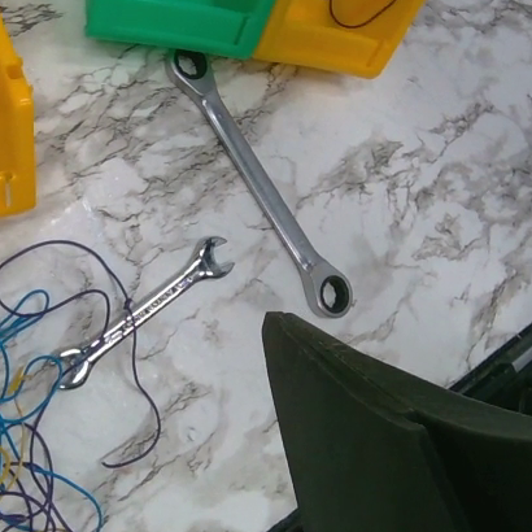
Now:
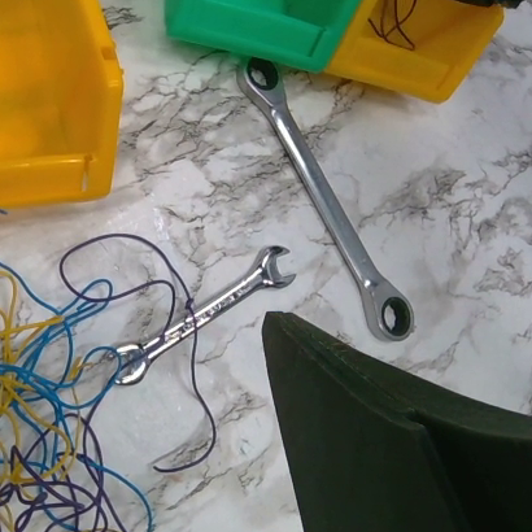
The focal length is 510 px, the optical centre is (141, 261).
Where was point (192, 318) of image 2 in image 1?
[131, 317]
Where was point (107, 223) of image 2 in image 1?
[39, 231]
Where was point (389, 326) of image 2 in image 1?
[329, 304]
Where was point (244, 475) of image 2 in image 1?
[193, 460]
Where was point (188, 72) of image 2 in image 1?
[115, 66]
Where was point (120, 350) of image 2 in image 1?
[62, 355]
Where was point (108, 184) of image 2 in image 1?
[32, 198]
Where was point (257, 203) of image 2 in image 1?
[192, 195]
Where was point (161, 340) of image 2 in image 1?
[101, 342]
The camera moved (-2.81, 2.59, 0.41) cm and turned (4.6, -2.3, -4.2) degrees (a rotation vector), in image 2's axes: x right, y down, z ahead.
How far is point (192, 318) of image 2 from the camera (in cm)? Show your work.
Match in image 1: (131, 317)
Lens distortion: small
Without the rotation = (131, 317) rotated by (-4.6, 2.3, 4.2) degrees = (146, 359)
Disparity in x = 146 - 192 = -46 px
Pixels from centre = 146 - 141 = 5 px
Depth = (focal length * move right - pixels from centre * move ahead) / disparity = (510 * (-2.81) - 5 * 0.41) / (-46) = (-1433.1 - 2.05) / (-46) = -1435.15 / (-46) = 31.2 cm
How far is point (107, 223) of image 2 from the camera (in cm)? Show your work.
Match in image 1: (39, 231)
Lens distortion: small
Without the rotation = (39, 231) rotated by (-4.6, 2.3, 4.2) degrees = (61, 265)
Disparity in x = 61 - 107 = -46 px
Pixels from centre = 61 - 141 = -80 px
Depth = (focal length * move right - pixels from centre * move ahead) / disparity = (510 * (-2.81) - (-80) * 0.41) / (-46) = (-1433.1 - (-32.8)) / (-46) = -1400.3 / (-46) = 30.4 cm
